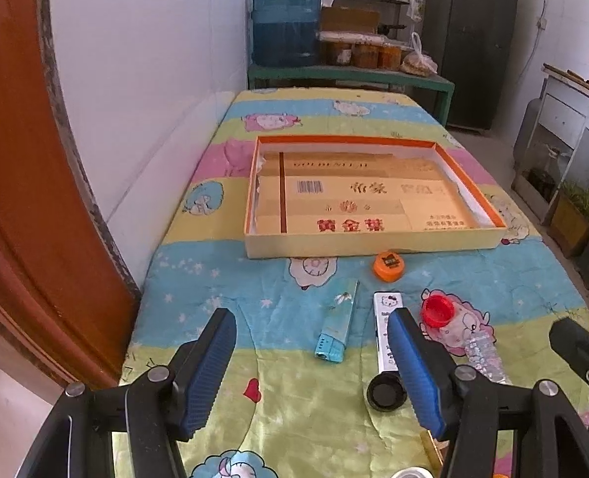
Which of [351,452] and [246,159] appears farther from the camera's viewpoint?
[246,159]

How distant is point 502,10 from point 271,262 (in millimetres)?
2380

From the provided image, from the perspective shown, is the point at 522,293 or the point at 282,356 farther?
the point at 522,293

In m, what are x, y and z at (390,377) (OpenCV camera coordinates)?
(0.071, 0.104, 0.202)

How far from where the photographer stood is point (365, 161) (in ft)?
1.474

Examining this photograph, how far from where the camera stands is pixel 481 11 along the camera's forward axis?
1.314 metres

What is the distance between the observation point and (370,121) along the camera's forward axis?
0.596m

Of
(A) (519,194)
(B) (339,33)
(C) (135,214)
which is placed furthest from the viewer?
(A) (519,194)

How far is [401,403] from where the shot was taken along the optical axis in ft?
0.624

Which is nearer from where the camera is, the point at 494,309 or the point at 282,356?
the point at 282,356

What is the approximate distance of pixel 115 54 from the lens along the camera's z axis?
0.647ft

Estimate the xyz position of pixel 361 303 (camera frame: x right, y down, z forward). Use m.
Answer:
(0.060, 0.059, 0.263)

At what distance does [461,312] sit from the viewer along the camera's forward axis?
9.83 inches

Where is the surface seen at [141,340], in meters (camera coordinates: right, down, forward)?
(-0.135, 0.089, 0.230)

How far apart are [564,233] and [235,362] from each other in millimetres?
1510

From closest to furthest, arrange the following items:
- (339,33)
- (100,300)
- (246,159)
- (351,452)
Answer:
(351,452) < (100,300) < (246,159) < (339,33)

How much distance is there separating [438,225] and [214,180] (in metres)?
0.305

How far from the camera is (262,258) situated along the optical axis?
299mm

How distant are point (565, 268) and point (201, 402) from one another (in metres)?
1.506

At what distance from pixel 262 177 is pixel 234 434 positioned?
0.316m

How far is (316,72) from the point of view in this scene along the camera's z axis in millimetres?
981

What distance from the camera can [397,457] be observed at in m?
0.162

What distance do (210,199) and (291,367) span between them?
24.2 cm
